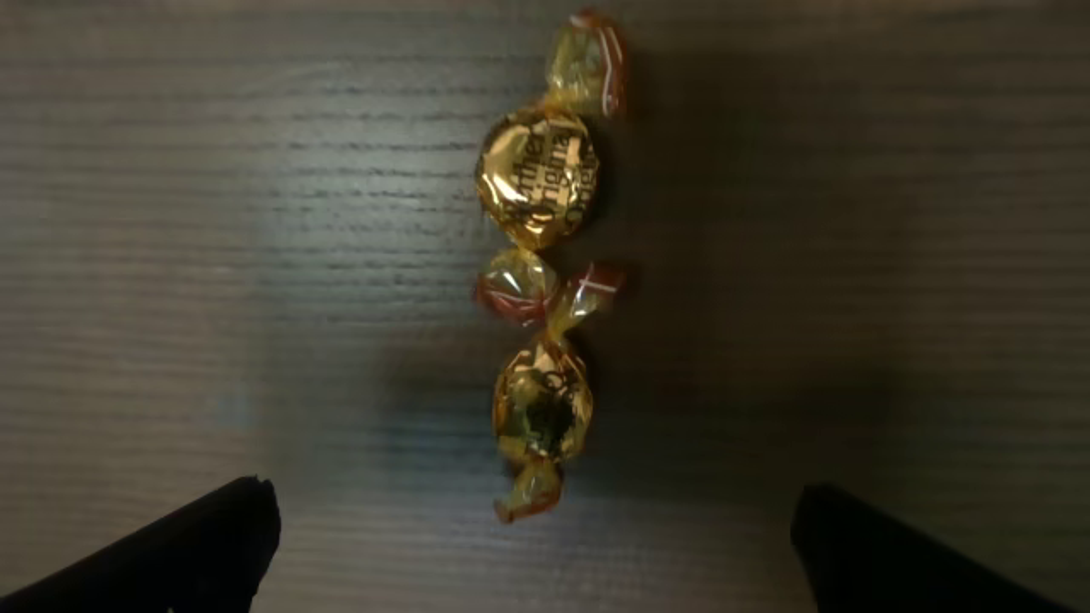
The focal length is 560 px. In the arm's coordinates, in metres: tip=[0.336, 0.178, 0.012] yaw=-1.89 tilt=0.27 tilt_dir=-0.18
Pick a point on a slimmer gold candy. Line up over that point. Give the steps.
Slimmer gold candy: at (542, 409)
Spot straight below the gripper: (545, 457)
Offset right in the picture ≈ -0.001 m
Offset up in the picture ≈ 0.010 m
Picture right, in the arm's axes = (cos(yaw), sin(yaw)) = (cos(-1.89), sin(-1.89)) = (-0.314, -0.949)
Picture up, in the arm's axes = (-sin(yaw), cos(yaw)) = (0.949, -0.314)
Move = offset right * picture right + offset up * picture up = -0.001 * (-0.314, -0.949) + 0.010 * (0.949, -0.314) = (0.010, -0.002) m
Target = tip + move = (0.336, 0.178) + (0.010, -0.002) = (0.346, 0.176) m
Length of the move = sqrt(0.010^2 + (-0.002)^2) = 0.010 m
Lined up before moving (within 0.02 m)? 0.010 < 0.02, so yes
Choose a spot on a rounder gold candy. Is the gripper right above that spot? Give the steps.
Rounder gold candy: at (540, 172)
Spot straight below the gripper: (545, 457)
Offset right in the picture ≈ -0.003 m
Offset up in the picture ≈ 0.054 m
Picture right, in the arm's axes = (cos(yaw), sin(yaw)) = (cos(-1.89), sin(-1.89)) = (-0.314, -0.949)
Picture up, in the arm's axes = (-sin(yaw), cos(yaw)) = (0.949, -0.314)
Move = offset right * picture right + offset up * picture up = -0.003 * (-0.314, -0.949) + 0.054 * (0.949, -0.314) = (0.052, -0.014) m
Target = tip + move = (0.336, 0.178) + (0.052, -0.014) = (0.388, 0.164) m
Length of the move = sqrt(0.052^2 + (-0.014)^2) = 0.054 m
Lined up (within 0.02 m)? 0.054 >= 0.02, so no
